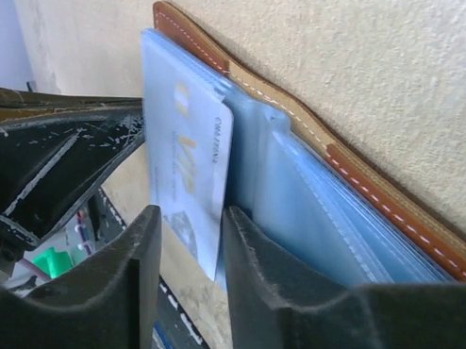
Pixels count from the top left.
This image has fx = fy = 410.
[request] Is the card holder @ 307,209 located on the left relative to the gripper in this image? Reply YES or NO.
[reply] NO
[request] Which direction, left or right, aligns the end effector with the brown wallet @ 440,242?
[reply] right
